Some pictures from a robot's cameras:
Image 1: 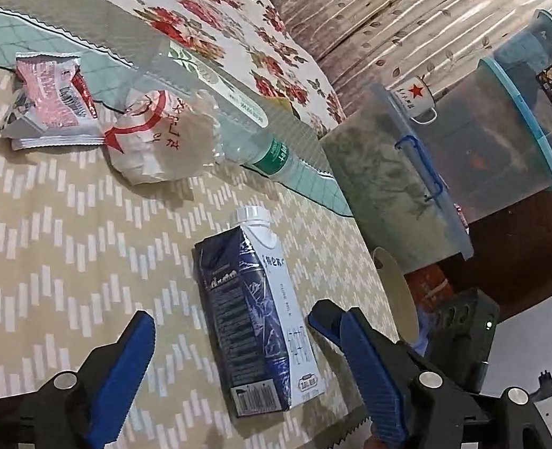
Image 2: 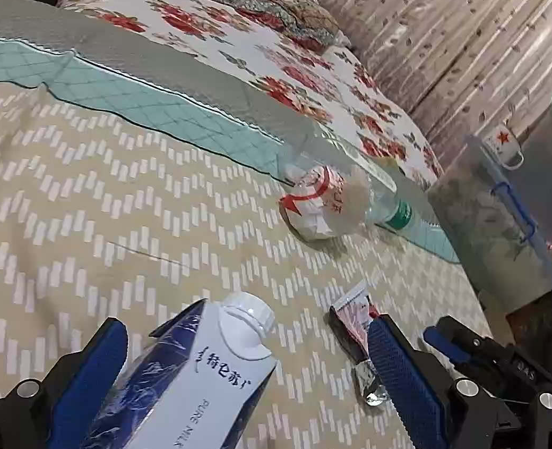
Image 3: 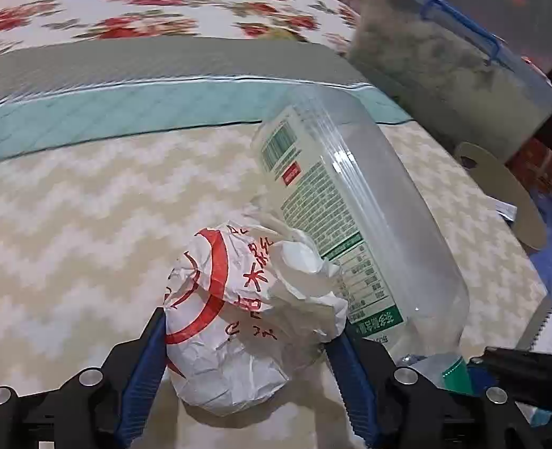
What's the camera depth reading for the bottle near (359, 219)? 12.0 cm
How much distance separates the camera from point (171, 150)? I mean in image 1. 20.5 cm
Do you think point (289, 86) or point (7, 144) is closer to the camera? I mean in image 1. Point (7, 144)
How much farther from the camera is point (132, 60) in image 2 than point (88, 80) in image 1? 10.0 cm
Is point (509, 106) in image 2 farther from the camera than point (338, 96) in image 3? Yes
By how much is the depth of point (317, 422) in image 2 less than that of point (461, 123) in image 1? 49.6 cm
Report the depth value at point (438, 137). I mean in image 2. 139.3 cm
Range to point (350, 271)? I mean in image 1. 46.0 cm
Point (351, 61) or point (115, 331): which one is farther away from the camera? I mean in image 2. Point (351, 61)
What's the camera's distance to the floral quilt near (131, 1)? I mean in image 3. 63.8 cm
